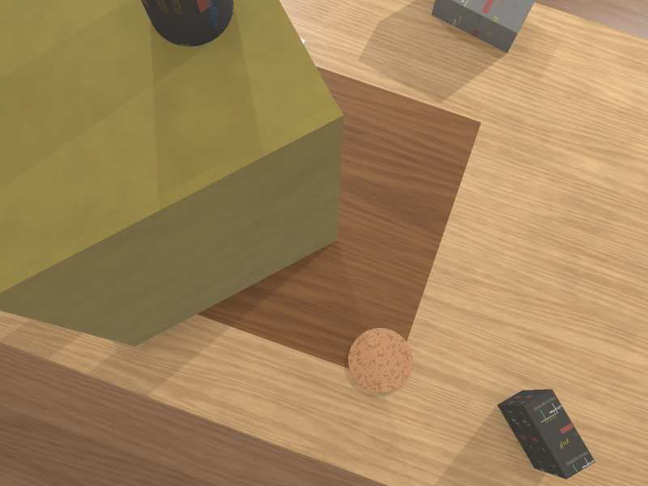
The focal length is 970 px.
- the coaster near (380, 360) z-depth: 1.30 meters.
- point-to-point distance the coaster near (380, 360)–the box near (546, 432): 0.26 meters.
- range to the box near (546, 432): 1.11 meters.
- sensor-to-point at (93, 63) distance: 0.75 meters.
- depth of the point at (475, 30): 1.35 meters.
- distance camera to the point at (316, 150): 0.80 meters.
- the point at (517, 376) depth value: 1.30 meters.
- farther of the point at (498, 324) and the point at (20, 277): The point at (498, 324).
